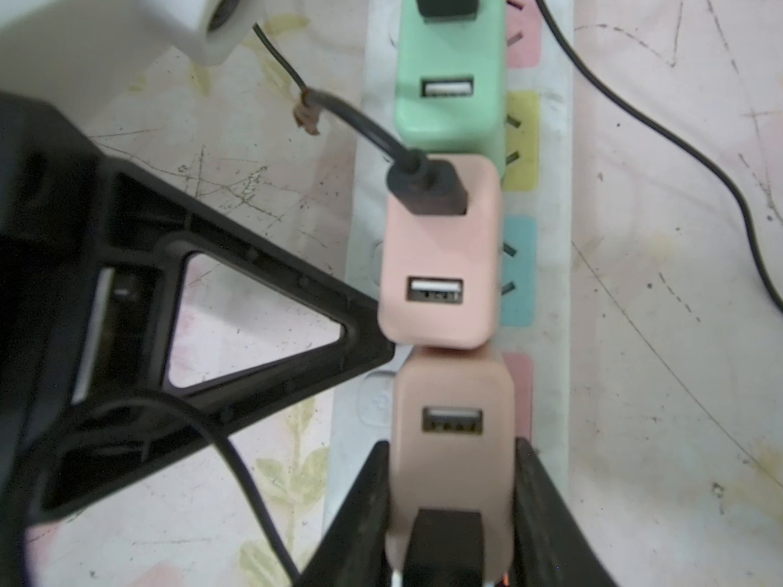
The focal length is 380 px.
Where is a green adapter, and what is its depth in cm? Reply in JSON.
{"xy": [450, 68], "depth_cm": 9.1}
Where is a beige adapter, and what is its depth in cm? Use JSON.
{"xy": [453, 392], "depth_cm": 8.0}
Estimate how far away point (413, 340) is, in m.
0.087
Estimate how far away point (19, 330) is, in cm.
7.0
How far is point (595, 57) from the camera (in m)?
0.160
